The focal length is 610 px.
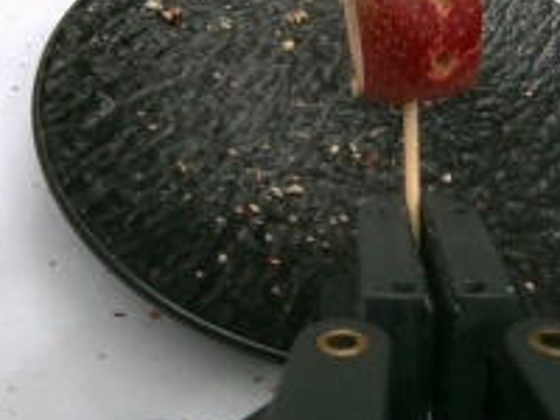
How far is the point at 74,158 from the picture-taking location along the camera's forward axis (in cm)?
17.4

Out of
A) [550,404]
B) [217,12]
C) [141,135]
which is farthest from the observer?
[217,12]

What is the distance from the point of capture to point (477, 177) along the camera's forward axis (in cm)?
19.8

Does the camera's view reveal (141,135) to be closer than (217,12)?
Yes

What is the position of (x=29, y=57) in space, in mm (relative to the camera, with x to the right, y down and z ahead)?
(-89, -55, 230)

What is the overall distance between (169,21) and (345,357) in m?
0.183

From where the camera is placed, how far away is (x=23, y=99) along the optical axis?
0.216m

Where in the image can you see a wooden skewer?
(410, 161)

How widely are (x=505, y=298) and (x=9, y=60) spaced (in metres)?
0.208

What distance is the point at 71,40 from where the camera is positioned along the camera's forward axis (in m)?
0.204

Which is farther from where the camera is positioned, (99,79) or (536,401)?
(99,79)

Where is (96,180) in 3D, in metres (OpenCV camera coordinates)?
(-0.049, -0.008, 0.172)

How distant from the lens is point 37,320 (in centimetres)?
16.7

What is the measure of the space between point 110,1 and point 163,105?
0.047 metres

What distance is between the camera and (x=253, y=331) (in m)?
0.144

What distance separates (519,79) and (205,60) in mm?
119

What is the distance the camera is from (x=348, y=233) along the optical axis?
17.9cm

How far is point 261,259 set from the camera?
16.6 cm
